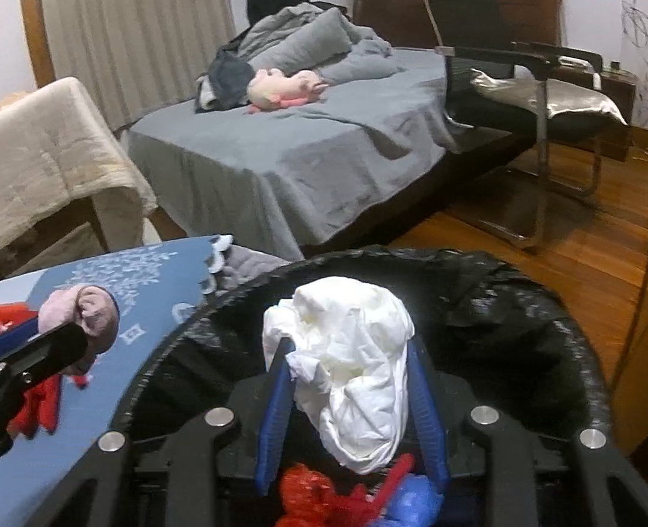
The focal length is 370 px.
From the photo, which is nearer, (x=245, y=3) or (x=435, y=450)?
(x=435, y=450)

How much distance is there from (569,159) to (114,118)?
115.61 inches

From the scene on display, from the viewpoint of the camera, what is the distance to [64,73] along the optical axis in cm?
183.5

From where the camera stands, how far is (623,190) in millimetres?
1270

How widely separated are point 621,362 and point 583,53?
1084 millimetres

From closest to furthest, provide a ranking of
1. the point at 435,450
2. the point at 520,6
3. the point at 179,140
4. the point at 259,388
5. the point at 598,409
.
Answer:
the point at 435,450
the point at 259,388
the point at 598,409
the point at 179,140
the point at 520,6

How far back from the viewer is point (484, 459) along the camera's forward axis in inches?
2.57

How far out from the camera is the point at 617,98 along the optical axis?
1.42 m

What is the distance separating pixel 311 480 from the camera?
26.0cm

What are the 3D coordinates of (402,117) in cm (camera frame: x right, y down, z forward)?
(24.1, -45.5, 107.1)

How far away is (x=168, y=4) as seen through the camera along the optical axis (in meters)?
2.09

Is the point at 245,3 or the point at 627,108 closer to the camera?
the point at 627,108

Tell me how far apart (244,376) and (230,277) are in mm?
192

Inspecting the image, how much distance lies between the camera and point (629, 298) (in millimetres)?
813

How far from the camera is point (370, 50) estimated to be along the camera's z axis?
1.57 meters

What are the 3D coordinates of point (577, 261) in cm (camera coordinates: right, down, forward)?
(81.7, 0.0, 99.7)

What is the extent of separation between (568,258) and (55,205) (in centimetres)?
145.2

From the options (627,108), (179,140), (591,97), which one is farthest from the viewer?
(627,108)

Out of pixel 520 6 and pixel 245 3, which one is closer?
pixel 520 6

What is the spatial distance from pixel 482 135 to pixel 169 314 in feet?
4.53

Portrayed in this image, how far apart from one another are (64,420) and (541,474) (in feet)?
1.17

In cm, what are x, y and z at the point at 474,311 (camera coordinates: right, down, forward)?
(11.2, 3.6, 26.0)

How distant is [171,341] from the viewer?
0.29 metres
